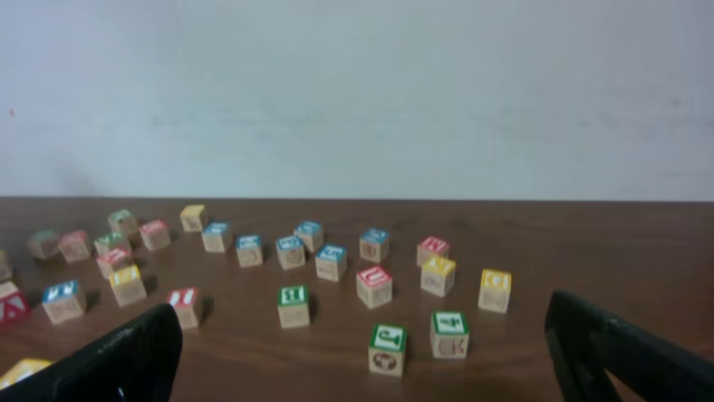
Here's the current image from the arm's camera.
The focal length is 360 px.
width across the cube @ [387, 344] ... 0.030 meters.
